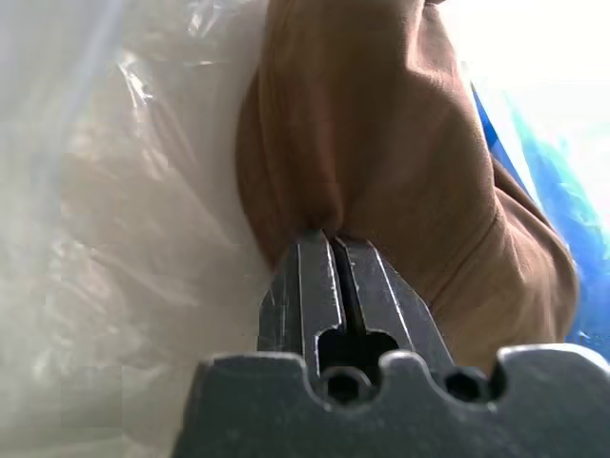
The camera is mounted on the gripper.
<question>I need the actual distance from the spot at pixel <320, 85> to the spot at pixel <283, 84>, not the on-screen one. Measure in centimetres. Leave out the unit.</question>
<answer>1.0</answer>
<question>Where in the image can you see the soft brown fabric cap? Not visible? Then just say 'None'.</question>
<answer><381, 144></answer>
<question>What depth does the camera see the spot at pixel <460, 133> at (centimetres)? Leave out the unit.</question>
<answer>9.9</answer>
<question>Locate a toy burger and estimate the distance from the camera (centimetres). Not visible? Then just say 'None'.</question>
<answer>None</answer>
